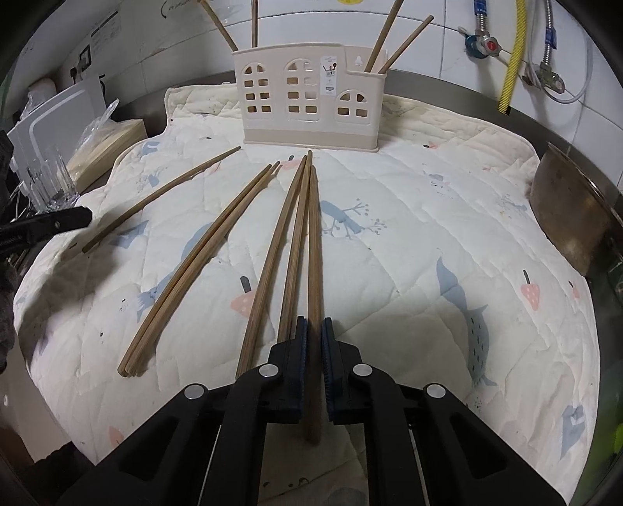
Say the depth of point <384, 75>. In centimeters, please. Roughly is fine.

20 centimeters.

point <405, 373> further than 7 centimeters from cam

Yes.

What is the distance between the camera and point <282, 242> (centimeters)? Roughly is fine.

17 centimeters.

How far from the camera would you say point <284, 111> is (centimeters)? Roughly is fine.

26 centimeters.

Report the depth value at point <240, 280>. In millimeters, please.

149 millimeters.

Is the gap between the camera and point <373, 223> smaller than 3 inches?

No.

